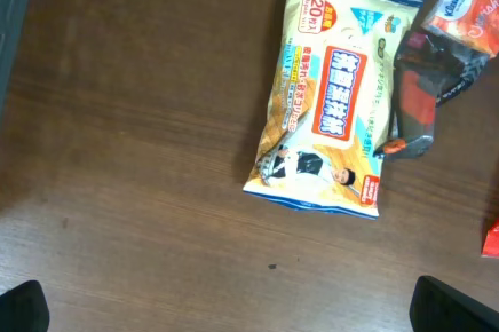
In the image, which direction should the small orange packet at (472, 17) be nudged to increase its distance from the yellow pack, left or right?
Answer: right
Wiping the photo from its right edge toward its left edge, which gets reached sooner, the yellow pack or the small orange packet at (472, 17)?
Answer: the small orange packet
